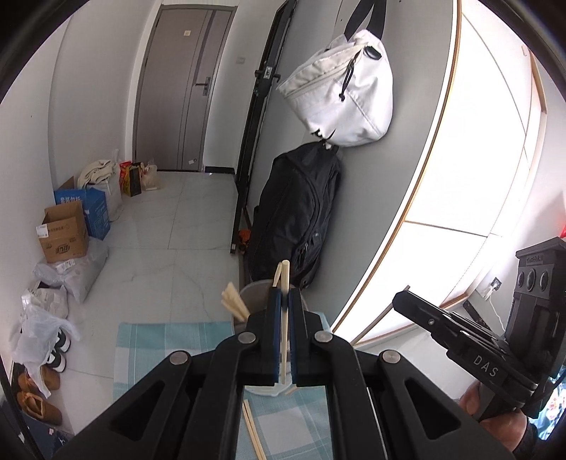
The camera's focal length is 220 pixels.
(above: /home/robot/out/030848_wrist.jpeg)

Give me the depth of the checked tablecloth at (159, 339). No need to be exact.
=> Roughly 334 millimetres
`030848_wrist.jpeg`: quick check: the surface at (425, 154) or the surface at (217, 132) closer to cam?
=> The surface at (425, 154)
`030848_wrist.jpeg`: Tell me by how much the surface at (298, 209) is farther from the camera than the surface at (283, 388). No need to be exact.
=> Roughly 185 millimetres
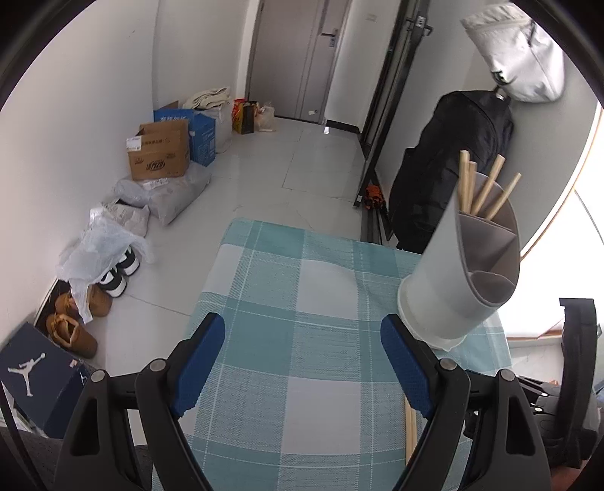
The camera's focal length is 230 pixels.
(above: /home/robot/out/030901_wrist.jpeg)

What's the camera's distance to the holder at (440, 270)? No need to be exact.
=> Roughly 188 millimetres
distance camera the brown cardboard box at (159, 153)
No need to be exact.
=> Roughly 763 millimetres
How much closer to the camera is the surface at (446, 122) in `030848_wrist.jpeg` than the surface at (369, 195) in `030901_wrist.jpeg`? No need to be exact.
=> 861 millimetres
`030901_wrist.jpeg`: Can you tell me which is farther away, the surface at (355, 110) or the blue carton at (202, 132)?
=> The surface at (355, 110)
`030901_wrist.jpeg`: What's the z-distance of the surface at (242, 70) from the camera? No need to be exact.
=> Roughly 1696 millimetres
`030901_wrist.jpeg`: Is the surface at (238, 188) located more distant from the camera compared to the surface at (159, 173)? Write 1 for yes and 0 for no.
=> 1
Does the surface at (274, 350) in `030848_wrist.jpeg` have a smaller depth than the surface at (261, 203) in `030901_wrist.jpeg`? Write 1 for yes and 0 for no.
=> 1
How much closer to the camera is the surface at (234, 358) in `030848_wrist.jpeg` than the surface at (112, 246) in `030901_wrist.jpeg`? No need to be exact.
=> 501 millimetres
